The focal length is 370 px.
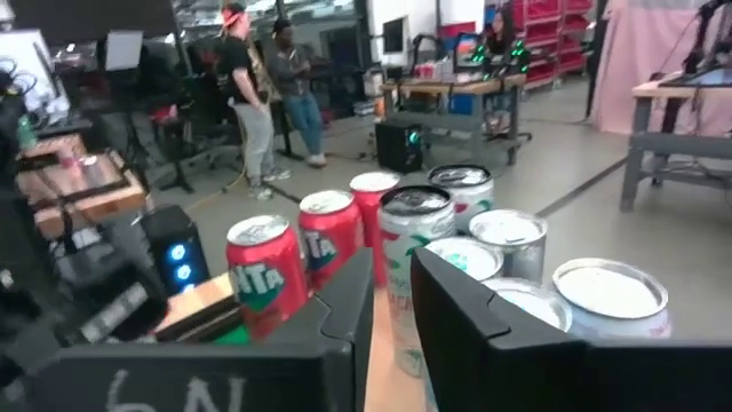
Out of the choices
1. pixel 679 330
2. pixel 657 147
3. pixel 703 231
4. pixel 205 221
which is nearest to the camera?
pixel 679 330

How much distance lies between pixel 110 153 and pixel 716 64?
3.60 meters

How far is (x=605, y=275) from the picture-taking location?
0.22m

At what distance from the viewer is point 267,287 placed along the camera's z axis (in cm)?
32.1

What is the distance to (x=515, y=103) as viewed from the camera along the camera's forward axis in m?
3.38

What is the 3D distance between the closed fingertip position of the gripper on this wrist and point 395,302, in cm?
19.1

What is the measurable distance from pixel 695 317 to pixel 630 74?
10.028 feet

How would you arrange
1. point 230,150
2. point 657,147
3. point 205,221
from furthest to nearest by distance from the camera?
1. point 230,150
2. point 205,221
3. point 657,147

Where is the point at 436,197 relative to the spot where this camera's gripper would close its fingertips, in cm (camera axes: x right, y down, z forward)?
(4.3, -2.2, 16.7)

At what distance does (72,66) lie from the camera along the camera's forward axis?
11.079 feet

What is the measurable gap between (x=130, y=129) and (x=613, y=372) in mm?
4480

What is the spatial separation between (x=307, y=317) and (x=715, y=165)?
3.34 metres

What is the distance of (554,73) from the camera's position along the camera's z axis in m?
5.54

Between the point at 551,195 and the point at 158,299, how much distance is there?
3.03m

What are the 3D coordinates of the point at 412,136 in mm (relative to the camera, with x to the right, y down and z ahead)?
(456, -619, 3495)

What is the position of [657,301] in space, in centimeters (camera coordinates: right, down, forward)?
(15.7, 5.3, 19.6)

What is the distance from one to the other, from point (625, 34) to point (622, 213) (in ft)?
7.45

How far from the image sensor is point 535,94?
5.62m

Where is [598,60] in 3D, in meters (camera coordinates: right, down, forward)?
(2.531, -1.533, 3.952)

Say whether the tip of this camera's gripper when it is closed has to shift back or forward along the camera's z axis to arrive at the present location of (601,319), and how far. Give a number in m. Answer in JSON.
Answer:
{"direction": "forward", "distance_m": 0.084}

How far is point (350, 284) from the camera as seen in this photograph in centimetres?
8.0

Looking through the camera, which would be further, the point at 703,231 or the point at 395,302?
the point at 703,231

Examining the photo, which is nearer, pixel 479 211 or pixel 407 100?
pixel 479 211

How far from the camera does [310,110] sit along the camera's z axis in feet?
12.81

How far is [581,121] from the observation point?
451.4 cm

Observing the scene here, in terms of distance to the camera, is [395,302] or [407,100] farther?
[407,100]

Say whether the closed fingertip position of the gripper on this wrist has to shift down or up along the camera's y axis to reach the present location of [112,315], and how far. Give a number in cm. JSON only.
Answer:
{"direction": "down", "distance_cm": 5.9}
